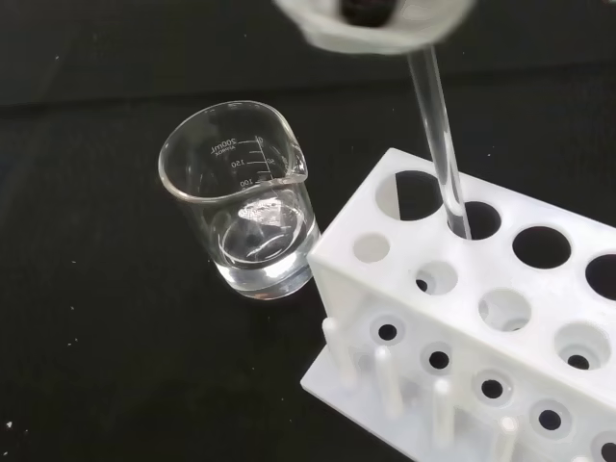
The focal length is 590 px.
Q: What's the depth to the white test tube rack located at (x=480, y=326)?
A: 22.1 centimeters
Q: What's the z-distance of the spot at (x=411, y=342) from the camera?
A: 31.3 centimeters
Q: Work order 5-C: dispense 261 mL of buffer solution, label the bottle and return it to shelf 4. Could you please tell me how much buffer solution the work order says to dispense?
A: 261 mL
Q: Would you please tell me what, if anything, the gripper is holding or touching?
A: It appears to be holding a clear, slender rod or tube that reaches down to the white rack.
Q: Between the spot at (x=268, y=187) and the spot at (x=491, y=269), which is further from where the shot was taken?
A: the spot at (x=268, y=187)
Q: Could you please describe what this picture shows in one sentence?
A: A clear glass beaker with some clear liquid in it stands on a dark surface beside a white rack with round holes and pegs, while a clear, slender rod or tube reaches down to the rack from a blurry white part at the top.
